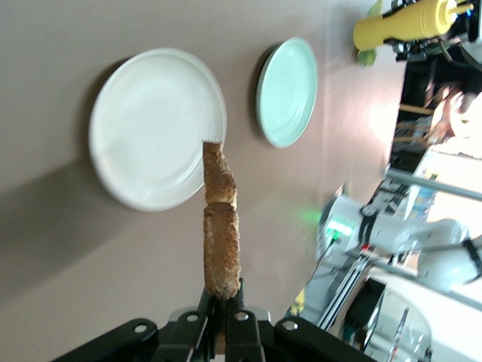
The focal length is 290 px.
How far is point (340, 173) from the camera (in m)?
1.017
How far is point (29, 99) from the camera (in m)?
0.273
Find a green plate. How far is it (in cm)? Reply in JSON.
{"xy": [287, 93], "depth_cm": 60.7}
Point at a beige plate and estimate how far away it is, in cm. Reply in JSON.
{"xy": [121, 136], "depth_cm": 33.8}
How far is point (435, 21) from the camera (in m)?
0.626
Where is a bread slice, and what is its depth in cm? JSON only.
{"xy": [221, 234], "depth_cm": 13.5}
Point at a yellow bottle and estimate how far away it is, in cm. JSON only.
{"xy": [403, 23], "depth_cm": 68.4}
